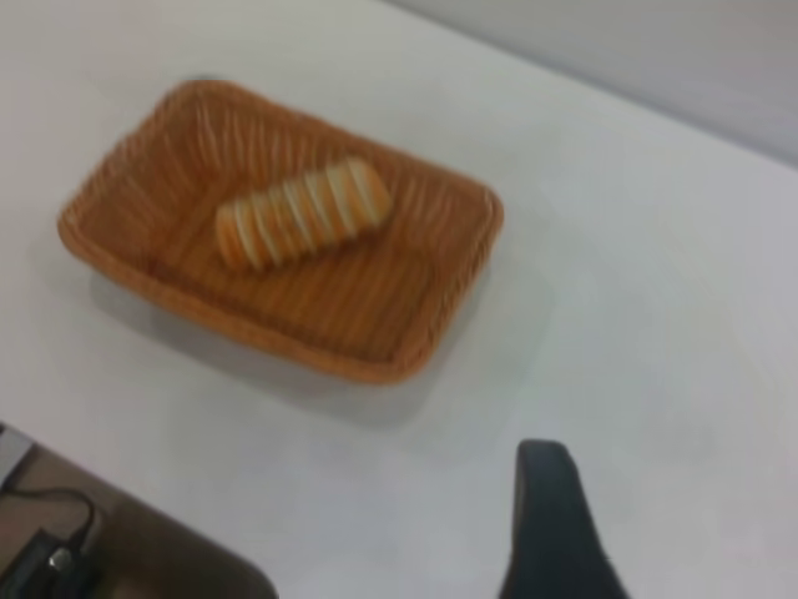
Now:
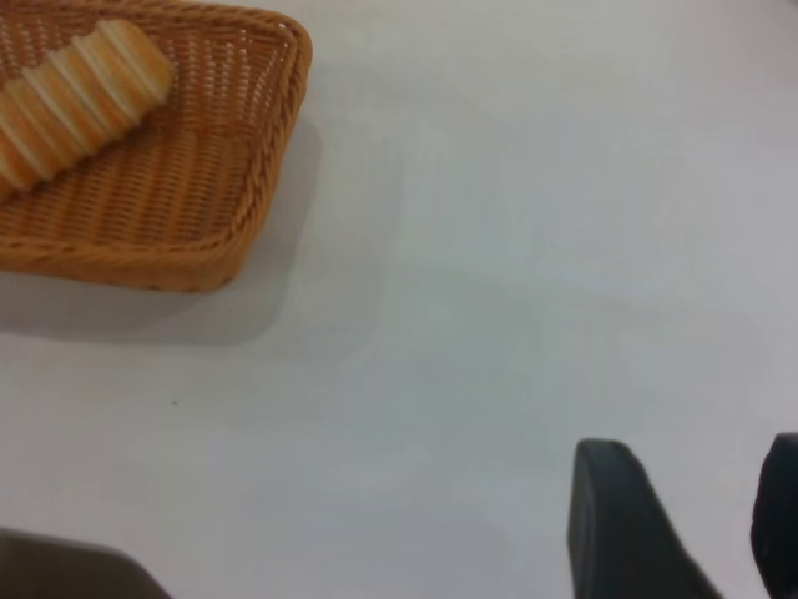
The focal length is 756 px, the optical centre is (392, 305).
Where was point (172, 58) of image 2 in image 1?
[393, 194]
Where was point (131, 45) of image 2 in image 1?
[366, 183]
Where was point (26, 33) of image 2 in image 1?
[291, 145]
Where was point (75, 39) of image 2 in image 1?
[327, 169]
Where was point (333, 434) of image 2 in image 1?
[435, 533]
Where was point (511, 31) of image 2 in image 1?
[683, 215]
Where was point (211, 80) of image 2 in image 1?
[418, 215]
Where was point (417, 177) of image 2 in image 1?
[561, 331]
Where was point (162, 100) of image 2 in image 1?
[377, 224]
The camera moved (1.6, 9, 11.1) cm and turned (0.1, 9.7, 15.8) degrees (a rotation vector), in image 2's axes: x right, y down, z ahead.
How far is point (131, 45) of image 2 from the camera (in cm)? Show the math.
Same point in image 1: (366, 183)
Lens distortion: small
Without the rotation = (366, 183) rotated by (-0.1, -9.7, -15.8) degrees = (204, 211)
Parallax in y = 211 - 45 = 166 px
Pixels from centre = 211 - 305 = -94 px
Depth = (focal length * move down - pixels from centre * move ahead) / parallax = (756 * 9 - (-94) * 11.1) / 166 = (6804 - (-1043.4)) / 166 = 7847.4 / 166 = 47.3 cm
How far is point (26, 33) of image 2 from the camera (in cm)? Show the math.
Same point in image 1: (291, 145)
Lens distortion: small
Without the rotation = (291, 145) rotated by (-0.1, -9.7, -15.8) degrees = (116, 193)
Parallax in y = 193 - 33 = 160 px
Pixels from centre = 193 - 305 = -112 px
Depth = (focal length * move down - pixels from centre * move ahead) / parallax = (756 * 9 - (-112) * 11.1) / 160 = (6804 - (-1243.2)) / 160 = 8047.2 / 160 = 50.3 cm
